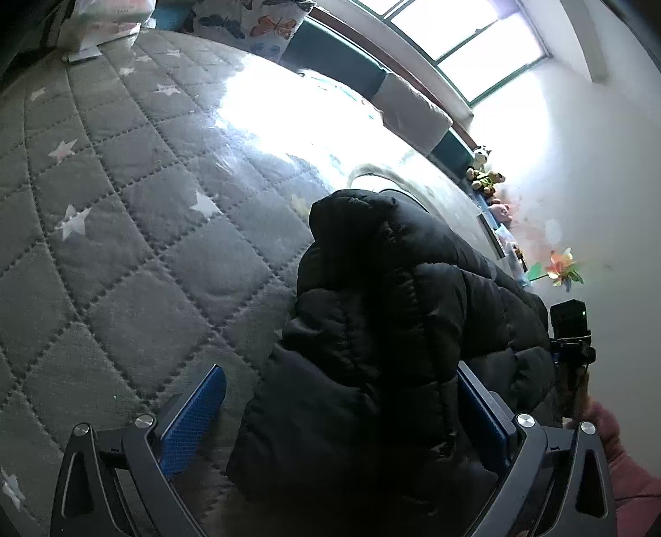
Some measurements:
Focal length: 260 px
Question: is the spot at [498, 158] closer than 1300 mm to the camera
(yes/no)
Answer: no

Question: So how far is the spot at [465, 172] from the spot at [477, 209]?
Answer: approx. 1675 mm

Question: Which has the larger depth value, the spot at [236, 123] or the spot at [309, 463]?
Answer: the spot at [236, 123]

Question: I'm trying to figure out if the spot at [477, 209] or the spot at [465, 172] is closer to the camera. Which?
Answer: the spot at [477, 209]

